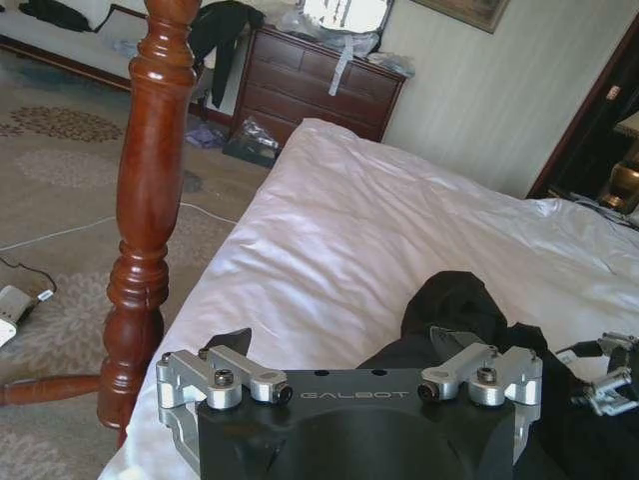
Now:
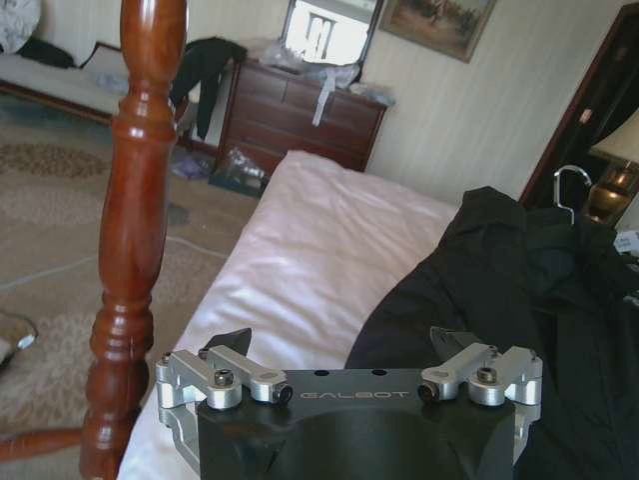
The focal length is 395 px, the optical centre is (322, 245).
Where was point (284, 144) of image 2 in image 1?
[299, 114]
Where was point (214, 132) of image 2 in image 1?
[228, 101]
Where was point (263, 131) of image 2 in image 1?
[278, 100]
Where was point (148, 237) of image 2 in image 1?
[165, 186]
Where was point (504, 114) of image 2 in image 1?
[527, 89]
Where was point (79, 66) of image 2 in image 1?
[94, 30]
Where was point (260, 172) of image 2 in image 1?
[274, 143]
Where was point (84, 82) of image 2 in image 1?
[99, 46]
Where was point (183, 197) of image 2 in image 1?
[197, 165]
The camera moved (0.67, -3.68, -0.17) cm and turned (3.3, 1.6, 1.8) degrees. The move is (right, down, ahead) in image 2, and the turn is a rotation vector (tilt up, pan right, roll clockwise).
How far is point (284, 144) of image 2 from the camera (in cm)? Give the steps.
Match in image 1: (299, 114)
Lens distortion: small
With the camera's turn undone = (299, 114) rotated by (-3.3, -1.6, -1.8) degrees = (285, 139)
Shift in y = 139 - 144 = -5 px, too small to triangulate
Depth by eye ≈ 307.2 cm
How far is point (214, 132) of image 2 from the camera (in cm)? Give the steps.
Match in image 1: (228, 101)
Lens distortion: small
With the camera's turn undone = (228, 101) rotated by (-3.3, -1.6, -1.8) degrees = (214, 128)
Shift in y = 128 - 132 = -4 px, too small to triangulate
Depth by eye ≈ 330.5 cm
